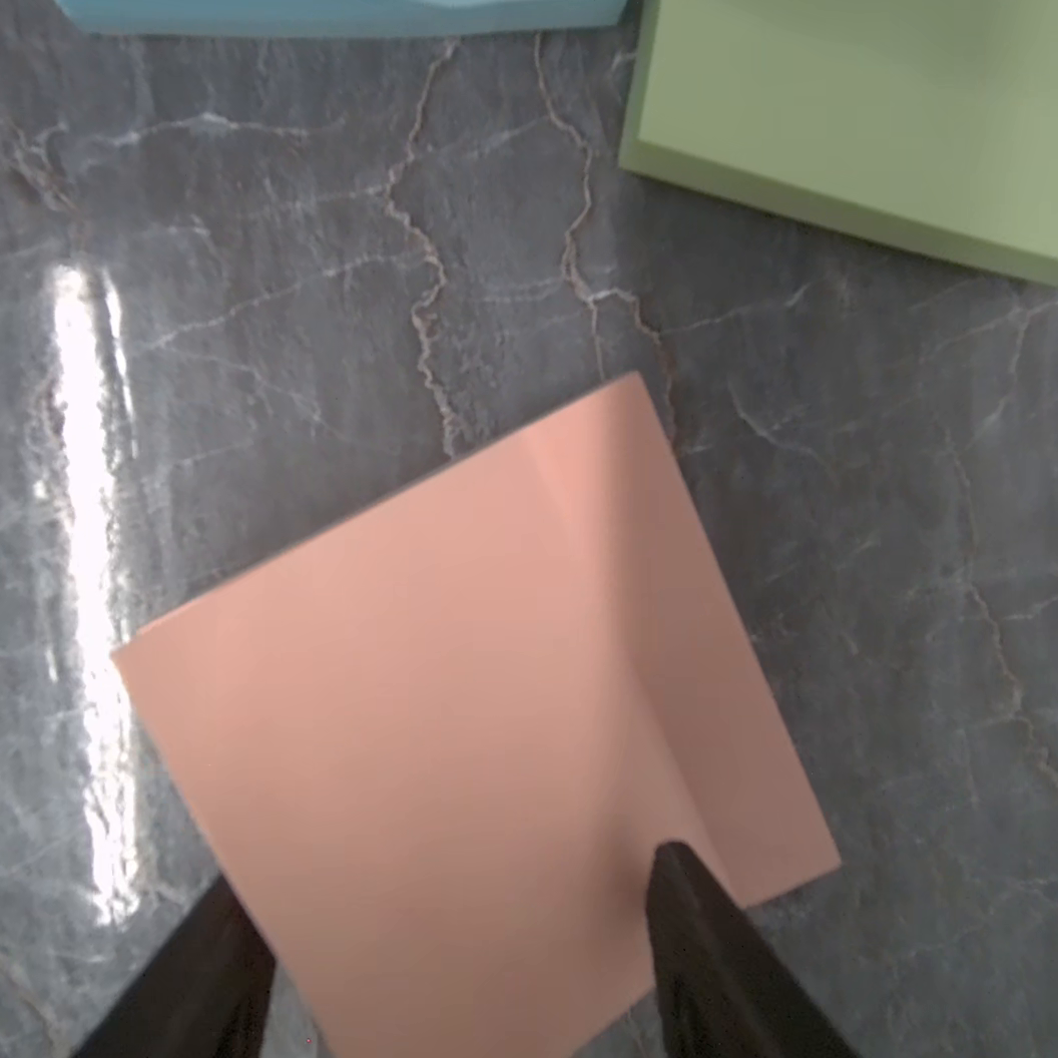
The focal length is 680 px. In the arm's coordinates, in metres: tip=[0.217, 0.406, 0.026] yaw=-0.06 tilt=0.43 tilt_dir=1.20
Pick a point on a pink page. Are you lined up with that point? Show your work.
Pink page: pixel (571, 704)
Spot straight below the gripper: (447, 820)
Error right in the image ≈ 0.016 m
Error up in the image ≈ 0.023 m
Image right, in the arm's axes = (cos(yaw), sin(yaw)) = (cos(-0.06), sin(-0.06)) = (0.998, -0.060)
Image up, in the arm's axes = (-sin(yaw), cos(yaw)) = (0.060, 0.998)
Move = error right × image right + error up × image up = 0.016 × (0.998, -0.060) + 0.023 × (0.060, 0.998) = (0.017, 0.022) m
New position = tip + move = (0.217, 0.406) + (0.017, 0.022) = (0.234, 0.428) m
Length of the move = √(0.017² + 0.022²) = 0.028 m
Lined up (within 0.02 m)? 0.028 ≥ 0.02, so no
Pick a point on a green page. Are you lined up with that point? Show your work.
Green page: pixel (898, 78)
Spot straight below the gripper: (447, 820)
Error right in the image ≈ 0.064 m
Error up in the image ≈ 0.107 m
Image right, in the arm's axes = (cos(yaw), sin(yaw)) = (cos(-0.06), sin(-0.06)) = (0.998, -0.060)
Image up, in the arm's axes = (-sin(yaw), cos(yaw)) = (0.060, 0.998)
Move = error right × image right + error up × image up = 0.064 × (0.998, -0.060) + 0.107 × (0.060, 0.998) = (0.070, 0.103) m
New position = tip + move = (0.217, 0.406) + (0.070, 0.103) = (0.287, 0.509) m
Length of the move = √(0.070² + 0.103²) = 0.125 m
Lined up (within 0.02 m)? 0.125 ≥ 0.02, so no
